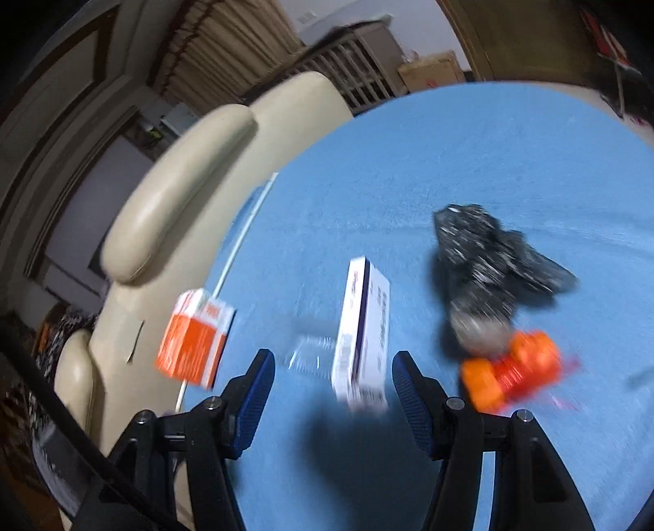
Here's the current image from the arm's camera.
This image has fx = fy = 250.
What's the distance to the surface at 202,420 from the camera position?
About 64 millimeters
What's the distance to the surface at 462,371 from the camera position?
About 140 millimeters
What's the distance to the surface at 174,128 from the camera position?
About 2709 millimeters
